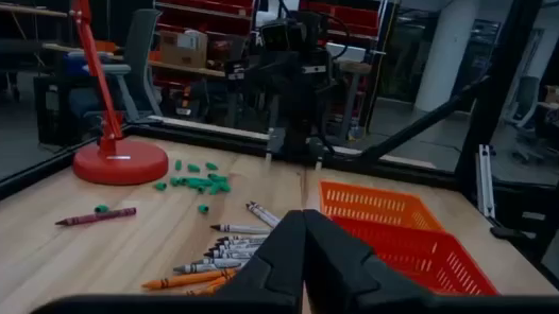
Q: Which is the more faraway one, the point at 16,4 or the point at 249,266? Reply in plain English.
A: Comparing the point at 16,4 with the point at 249,266, the object at greater depth is the point at 16,4.
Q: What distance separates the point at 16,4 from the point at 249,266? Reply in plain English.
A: The estimated distance from the point at 249,266 to the point at 16,4 is 430.4 cm.
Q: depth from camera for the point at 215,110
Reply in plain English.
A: By my estimate, the point at 215,110 is 296.0 cm from the camera.
